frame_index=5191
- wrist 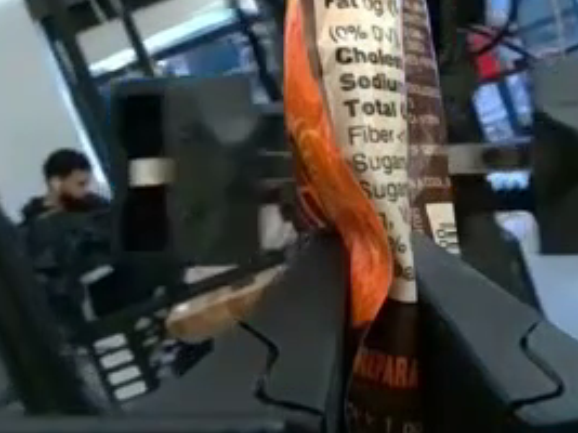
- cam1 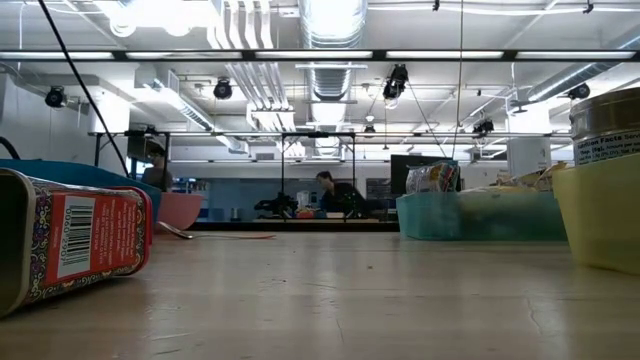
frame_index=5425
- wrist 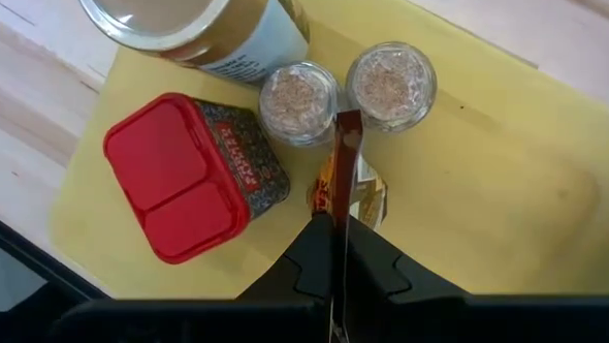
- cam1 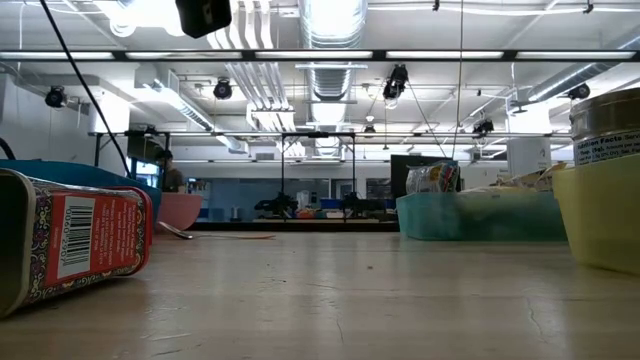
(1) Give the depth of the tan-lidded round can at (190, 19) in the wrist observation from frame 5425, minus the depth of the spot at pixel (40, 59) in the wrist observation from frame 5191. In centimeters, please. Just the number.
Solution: -373.1
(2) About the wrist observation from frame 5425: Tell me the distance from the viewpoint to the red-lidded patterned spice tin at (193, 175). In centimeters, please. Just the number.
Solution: 13.5
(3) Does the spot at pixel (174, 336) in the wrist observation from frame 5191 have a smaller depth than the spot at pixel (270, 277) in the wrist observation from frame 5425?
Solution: Nope
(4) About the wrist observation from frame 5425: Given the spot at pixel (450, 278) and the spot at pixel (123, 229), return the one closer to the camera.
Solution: spot at pixel (450, 278)
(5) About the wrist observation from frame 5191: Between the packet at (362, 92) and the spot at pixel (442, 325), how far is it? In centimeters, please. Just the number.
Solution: 3.1
